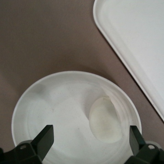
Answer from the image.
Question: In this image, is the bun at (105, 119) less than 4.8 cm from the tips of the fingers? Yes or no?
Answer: yes

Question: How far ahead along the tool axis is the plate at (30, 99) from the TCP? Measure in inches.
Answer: 1.5

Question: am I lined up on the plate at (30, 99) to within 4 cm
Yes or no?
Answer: no

